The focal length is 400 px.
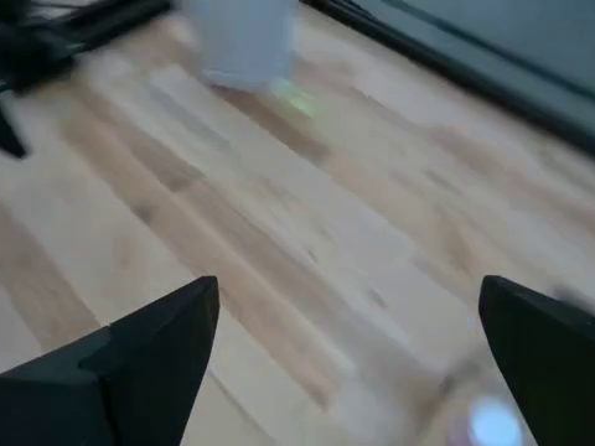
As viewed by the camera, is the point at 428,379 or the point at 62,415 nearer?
the point at 62,415

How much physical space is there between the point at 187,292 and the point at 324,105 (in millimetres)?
448

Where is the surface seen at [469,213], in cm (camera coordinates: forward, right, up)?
(41.2, 17.9, 1.0)

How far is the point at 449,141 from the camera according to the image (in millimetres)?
467

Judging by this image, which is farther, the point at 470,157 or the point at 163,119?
the point at 163,119

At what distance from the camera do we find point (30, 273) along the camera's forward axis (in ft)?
1.302

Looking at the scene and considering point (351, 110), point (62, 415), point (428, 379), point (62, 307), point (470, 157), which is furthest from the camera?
point (351, 110)

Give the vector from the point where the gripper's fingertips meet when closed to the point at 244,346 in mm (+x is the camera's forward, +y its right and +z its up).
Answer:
(241, -60, -87)

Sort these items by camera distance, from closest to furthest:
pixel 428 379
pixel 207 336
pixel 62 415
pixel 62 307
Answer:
pixel 62 415, pixel 207 336, pixel 428 379, pixel 62 307

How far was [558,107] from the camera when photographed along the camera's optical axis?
18.32 inches

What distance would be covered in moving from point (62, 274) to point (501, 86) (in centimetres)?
53.6

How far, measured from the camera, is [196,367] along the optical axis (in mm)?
92

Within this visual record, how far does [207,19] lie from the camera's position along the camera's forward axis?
444 millimetres

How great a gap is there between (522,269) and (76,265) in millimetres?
431

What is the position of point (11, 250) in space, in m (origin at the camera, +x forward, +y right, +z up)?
(0.411, -0.284, -0.028)

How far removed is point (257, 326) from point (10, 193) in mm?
317

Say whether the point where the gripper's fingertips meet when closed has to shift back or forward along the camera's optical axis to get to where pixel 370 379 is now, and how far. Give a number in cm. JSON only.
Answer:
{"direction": "forward", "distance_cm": 22.1}

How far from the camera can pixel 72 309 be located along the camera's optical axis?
37.4 cm

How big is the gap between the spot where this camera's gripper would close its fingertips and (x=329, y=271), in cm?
27.7

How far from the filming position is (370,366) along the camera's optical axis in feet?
1.099

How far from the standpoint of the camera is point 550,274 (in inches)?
14.61

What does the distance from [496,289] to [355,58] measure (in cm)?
52.2

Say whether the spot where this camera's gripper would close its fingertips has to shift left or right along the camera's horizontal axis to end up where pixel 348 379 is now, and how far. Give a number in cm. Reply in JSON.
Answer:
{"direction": "right", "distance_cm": 2.7}

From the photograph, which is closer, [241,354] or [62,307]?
[241,354]

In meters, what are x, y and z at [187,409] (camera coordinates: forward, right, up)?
(0.090, -0.024, -0.041)

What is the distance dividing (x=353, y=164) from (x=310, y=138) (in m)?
0.064

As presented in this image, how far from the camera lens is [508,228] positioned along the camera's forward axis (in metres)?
0.400
